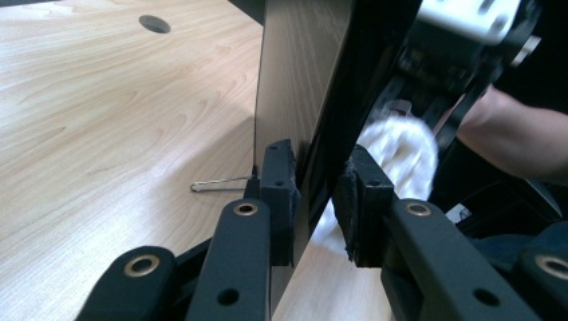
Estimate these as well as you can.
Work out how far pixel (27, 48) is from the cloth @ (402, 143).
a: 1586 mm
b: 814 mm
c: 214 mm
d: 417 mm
d
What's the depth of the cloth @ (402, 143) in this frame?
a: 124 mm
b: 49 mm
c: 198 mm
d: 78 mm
c
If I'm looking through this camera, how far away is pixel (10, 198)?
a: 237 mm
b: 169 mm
a
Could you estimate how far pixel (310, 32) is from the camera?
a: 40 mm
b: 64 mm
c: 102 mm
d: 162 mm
c
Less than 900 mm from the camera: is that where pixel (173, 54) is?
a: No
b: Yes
b
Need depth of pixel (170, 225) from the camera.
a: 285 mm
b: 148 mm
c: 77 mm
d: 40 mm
a
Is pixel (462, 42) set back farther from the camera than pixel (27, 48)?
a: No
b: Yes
a
